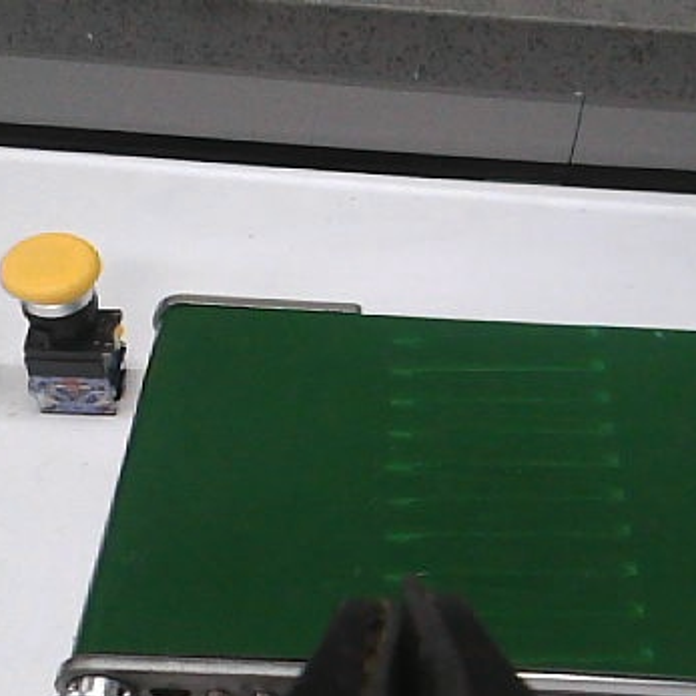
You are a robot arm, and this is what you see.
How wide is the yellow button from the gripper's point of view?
~1.4 inches
